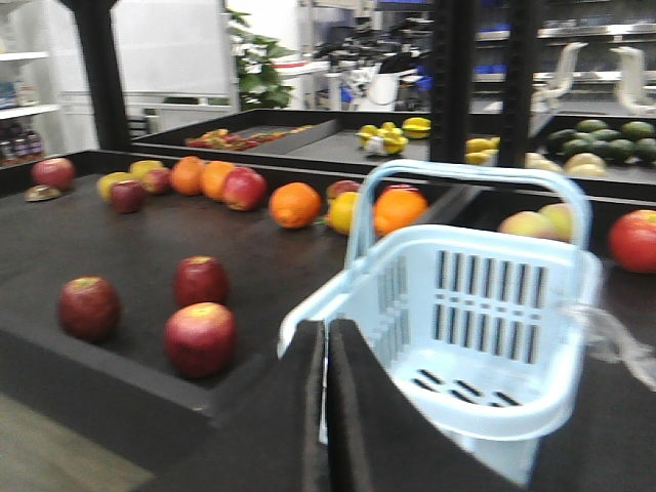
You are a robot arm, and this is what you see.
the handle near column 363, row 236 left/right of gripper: Right.
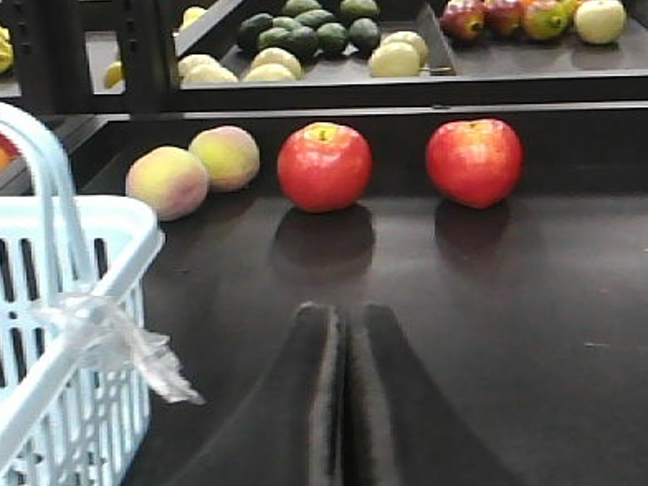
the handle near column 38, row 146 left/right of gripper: Left.
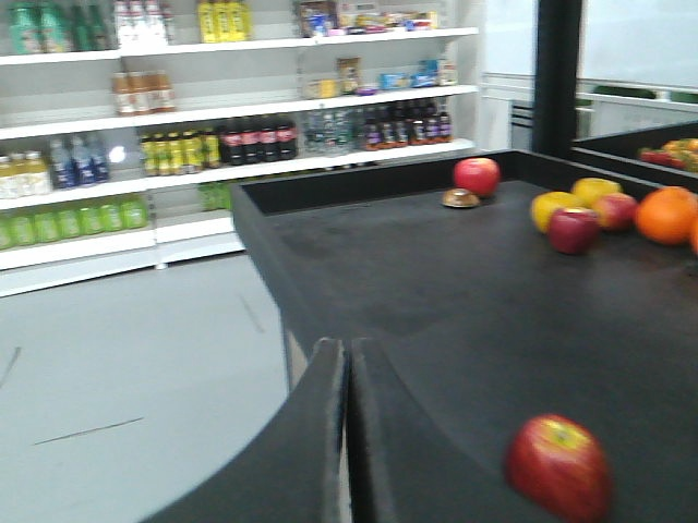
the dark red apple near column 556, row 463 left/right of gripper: Right.
